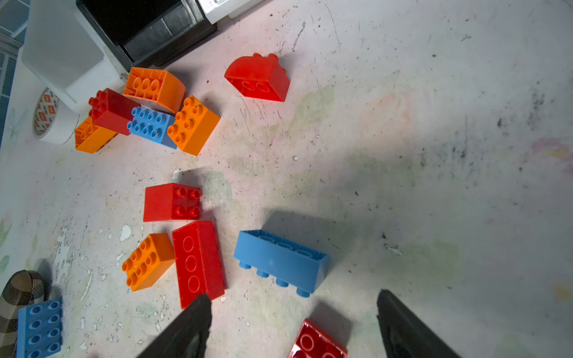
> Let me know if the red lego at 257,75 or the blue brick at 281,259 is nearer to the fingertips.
the blue brick
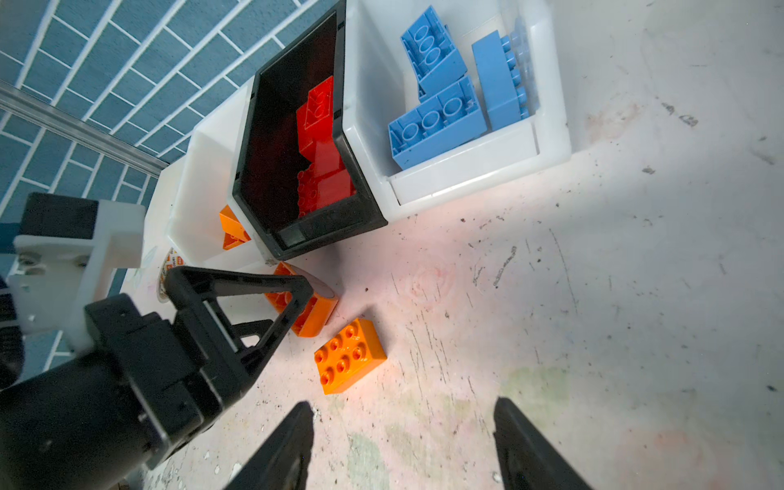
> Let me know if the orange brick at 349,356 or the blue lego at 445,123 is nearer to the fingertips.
the orange brick
